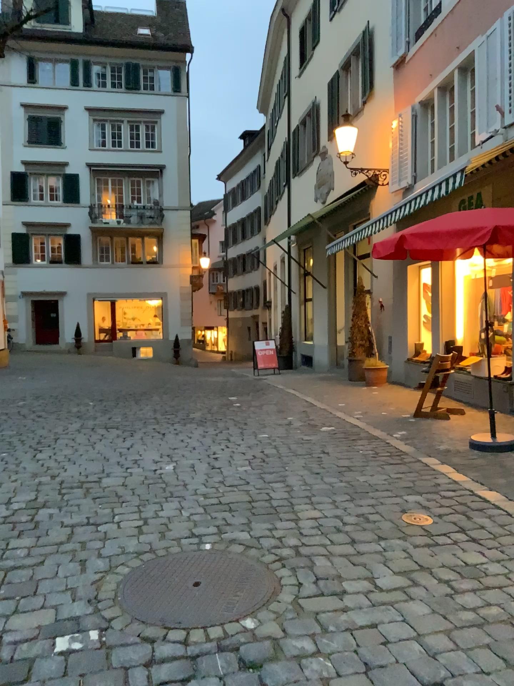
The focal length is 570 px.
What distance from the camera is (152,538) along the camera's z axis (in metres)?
3.20

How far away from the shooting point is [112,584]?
2693 millimetres

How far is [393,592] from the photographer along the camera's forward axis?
2.62 m

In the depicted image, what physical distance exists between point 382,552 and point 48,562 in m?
1.74

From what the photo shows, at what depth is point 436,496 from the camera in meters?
3.94

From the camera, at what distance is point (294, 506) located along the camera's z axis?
372cm

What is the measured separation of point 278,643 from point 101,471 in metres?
2.63

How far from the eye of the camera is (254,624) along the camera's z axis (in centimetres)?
234

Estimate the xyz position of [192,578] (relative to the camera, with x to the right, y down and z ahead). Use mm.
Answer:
(-301, 1161, 2719)

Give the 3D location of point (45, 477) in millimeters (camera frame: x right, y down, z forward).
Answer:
(-1608, 1081, 4352)

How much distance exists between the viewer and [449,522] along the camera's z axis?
346 centimetres

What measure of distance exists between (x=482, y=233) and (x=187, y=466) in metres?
3.01

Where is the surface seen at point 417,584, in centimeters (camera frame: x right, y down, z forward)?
(77, 118, 270)

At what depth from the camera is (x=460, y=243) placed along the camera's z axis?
15.4ft

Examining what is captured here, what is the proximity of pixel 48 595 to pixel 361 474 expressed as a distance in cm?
257

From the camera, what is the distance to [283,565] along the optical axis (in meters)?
2.86
